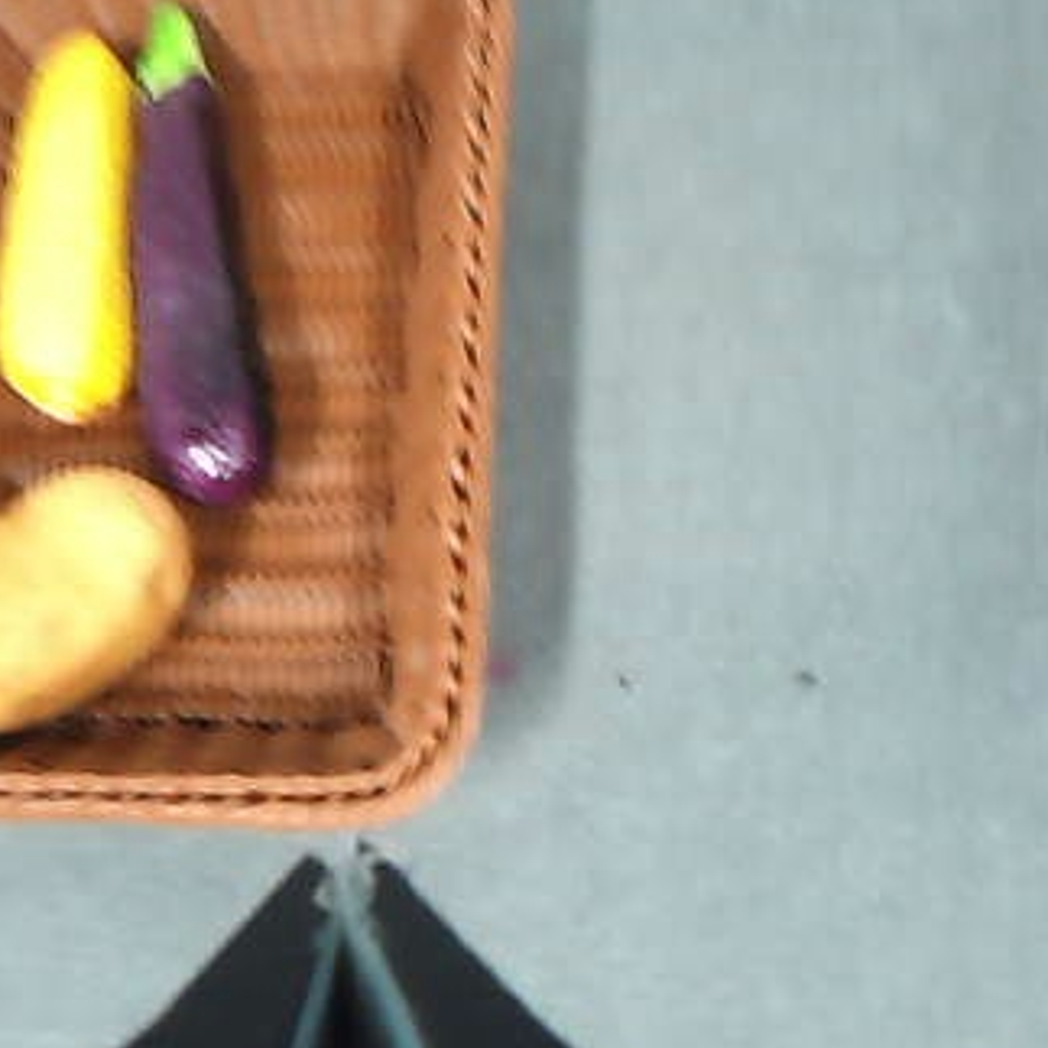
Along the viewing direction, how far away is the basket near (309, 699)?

44.7 centimeters.

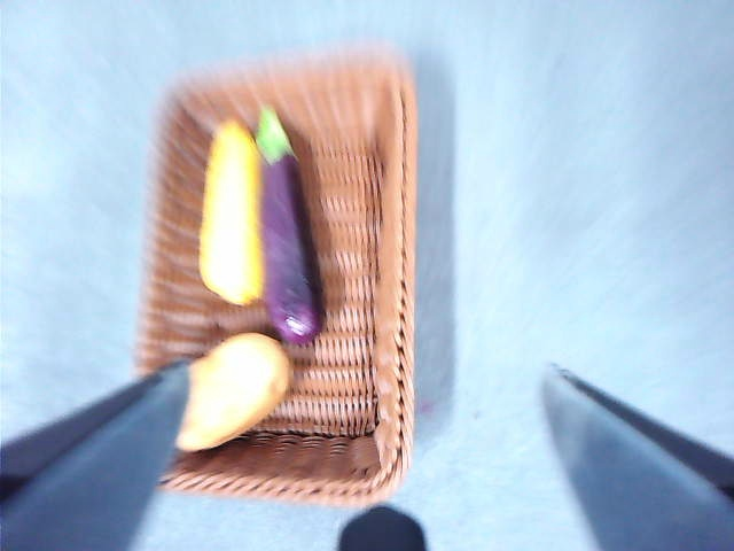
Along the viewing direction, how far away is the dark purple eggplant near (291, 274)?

35.8 centimeters.

